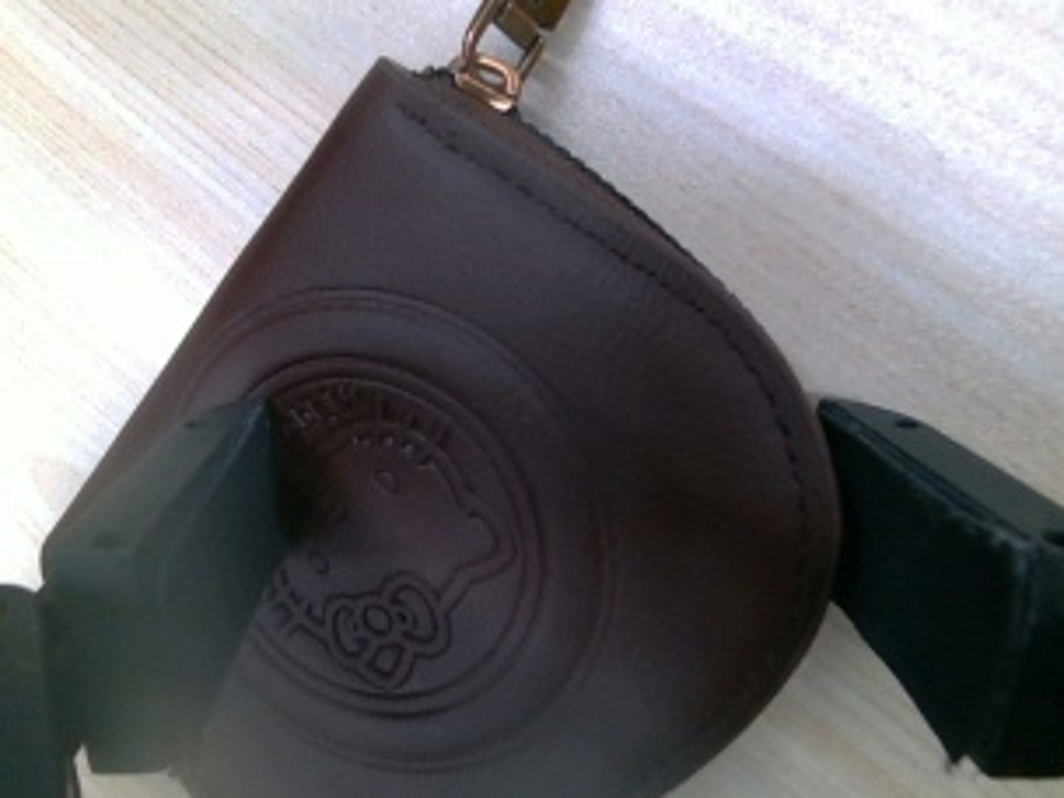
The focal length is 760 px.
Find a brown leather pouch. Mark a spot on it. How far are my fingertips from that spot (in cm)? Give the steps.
Where the fingertips would meet: at (531, 439), depth ~ 11.2 cm
Brown leather pouch: at (540, 607), depth ~ 8.0 cm
Forward = object depth - fingertip depth = 8.0 - 11.2 = -3.2 cm
Right of the fingertips ~ -0.2 cm
Down from the fingertips ~ 1.6 cm
Distance = sqrt(forward**2 + right**2 + down**2) = sqrt((-3.2)**2 + (-0.2)**2 + 1.6**2) = 3.6 cm
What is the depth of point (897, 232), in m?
0.094
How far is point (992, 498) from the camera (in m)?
0.068
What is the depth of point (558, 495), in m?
0.076
